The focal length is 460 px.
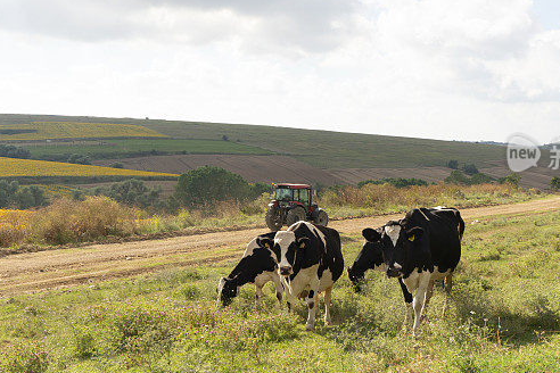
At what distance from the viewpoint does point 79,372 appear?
7.98 m

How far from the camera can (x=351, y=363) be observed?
23.9 feet

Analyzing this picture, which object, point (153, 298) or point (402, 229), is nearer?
point (402, 229)

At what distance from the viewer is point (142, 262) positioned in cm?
1817

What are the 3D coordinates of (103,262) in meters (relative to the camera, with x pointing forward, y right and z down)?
(18.29, -6.77, 2.88)

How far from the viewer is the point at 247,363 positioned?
778 cm

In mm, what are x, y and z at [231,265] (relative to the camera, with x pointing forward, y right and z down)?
(17010, -1719, 2848)

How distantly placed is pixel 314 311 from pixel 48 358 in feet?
16.3

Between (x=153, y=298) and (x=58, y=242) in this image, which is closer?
(x=153, y=298)

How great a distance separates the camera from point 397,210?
3120cm

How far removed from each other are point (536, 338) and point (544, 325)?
2.59 ft

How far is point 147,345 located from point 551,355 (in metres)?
6.79

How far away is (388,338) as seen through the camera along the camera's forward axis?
8.15m

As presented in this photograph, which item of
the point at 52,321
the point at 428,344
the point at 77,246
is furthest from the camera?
the point at 77,246

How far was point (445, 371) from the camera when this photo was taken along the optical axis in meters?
6.10

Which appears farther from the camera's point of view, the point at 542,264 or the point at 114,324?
the point at 542,264

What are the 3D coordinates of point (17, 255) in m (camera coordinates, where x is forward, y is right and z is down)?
(19.56, -10.66, 2.77)

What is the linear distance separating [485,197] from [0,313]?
3764 centimetres

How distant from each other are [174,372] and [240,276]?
410 cm

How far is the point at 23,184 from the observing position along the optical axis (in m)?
55.9

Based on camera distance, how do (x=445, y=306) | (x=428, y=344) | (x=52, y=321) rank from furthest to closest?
1. (x=52, y=321)
2. (x=445, y=306)
3. (x=428, y=344)

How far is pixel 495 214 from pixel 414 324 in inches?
980

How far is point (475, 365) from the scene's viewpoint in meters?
6.21
